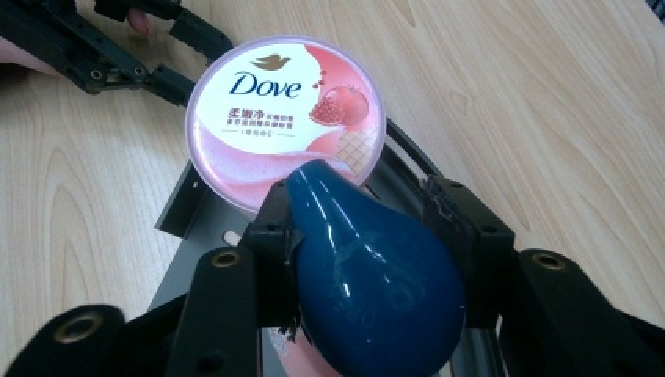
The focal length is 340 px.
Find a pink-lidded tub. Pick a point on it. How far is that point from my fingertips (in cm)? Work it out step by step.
Where the fingertips would meet: pixel (358, 208), depth ≈ 11.2 cm
Pink-lidded tub: pixel (284, 107), depth ≈ 16.6 cm
Ahead = object depth - fingertip depth = 16.6 - 11.2 = 5.4 cm
Right of the fingertips ≈ -3.2 cm
Down from the fingertips ≈ -4.6 cm
Straight-line distance = √(ahead² + right² + down²) = √(5.4² + (-3.2)² + (-4.6)²) = 7.8 cm
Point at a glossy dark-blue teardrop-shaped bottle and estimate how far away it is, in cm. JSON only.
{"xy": [381, 292], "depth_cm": 6.9}
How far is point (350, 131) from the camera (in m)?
0.164
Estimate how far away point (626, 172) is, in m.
0.240
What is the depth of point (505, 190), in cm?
23.4
